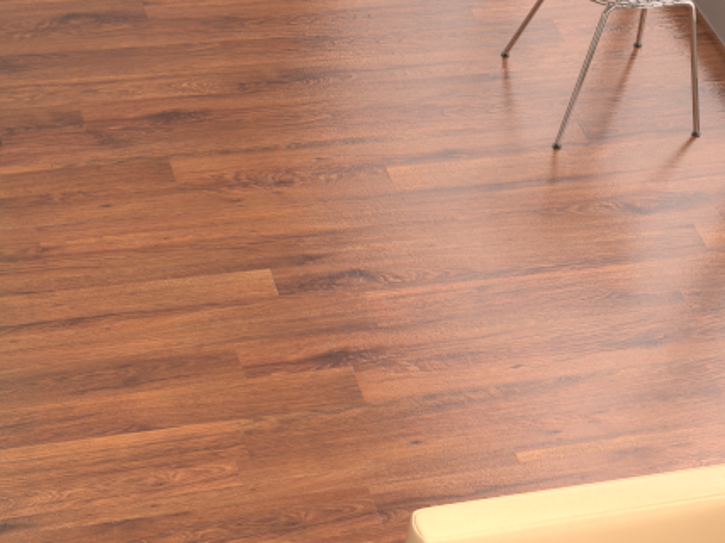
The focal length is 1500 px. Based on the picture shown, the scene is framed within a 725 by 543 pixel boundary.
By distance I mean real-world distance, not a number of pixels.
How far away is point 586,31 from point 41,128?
5.76 feet

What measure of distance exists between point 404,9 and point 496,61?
14.2 inches

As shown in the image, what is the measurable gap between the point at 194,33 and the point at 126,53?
232mm

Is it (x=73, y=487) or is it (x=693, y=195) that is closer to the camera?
(x=73, y=487)

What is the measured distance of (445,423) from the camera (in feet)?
11.8

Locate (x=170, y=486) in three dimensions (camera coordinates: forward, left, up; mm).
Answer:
(3337, 431, -476)

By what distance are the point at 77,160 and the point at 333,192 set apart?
696 mm

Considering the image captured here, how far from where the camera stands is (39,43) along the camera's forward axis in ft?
14.9

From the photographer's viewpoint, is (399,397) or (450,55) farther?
(450,55)

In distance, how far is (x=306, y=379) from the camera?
143 inches

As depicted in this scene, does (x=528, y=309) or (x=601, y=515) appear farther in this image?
(x=528, y=309)

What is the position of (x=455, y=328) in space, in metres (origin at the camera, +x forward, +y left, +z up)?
(3.84, -0.24, -0.14)

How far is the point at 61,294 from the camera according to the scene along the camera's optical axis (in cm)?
376

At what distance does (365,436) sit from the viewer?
11.5 ft

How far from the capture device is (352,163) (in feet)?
14.1

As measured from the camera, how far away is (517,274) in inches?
158

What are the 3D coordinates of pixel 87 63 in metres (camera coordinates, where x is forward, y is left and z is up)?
(4.49, 0.79, 0.58)

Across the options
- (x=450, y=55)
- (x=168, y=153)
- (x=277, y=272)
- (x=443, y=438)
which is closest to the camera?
(x=443, y=438)

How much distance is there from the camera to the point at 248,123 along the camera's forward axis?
14.3ft

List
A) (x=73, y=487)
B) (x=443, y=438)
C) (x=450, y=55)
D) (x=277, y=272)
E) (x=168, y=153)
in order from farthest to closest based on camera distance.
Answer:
(x=450, y=55) → (x=168, y=153) → (x=277, y=272) → (x=443, y=438) → (x=73, y=487)

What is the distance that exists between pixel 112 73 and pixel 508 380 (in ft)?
5.08

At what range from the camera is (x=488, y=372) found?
12.2ft

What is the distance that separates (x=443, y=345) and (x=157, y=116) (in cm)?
114
